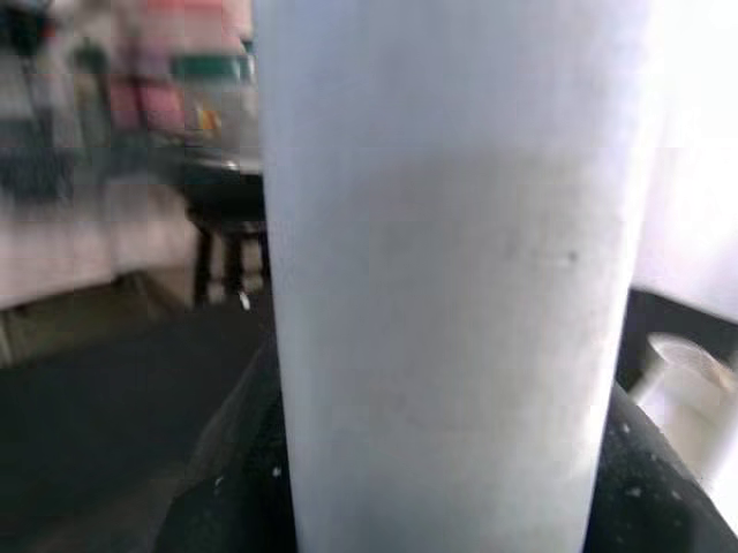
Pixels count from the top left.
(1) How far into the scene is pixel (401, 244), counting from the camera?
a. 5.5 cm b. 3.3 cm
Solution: a. 5.5 cm
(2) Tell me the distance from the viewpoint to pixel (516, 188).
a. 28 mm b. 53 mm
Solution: b. 53 mm
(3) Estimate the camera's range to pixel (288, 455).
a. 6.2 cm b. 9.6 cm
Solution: a. 6.2 cm
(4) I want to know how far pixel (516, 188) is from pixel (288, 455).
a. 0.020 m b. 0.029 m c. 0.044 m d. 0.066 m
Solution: c. 0.044 m
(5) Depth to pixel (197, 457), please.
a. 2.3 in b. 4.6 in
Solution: a. 2.3 in
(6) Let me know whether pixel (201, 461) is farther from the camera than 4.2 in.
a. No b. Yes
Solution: a. No
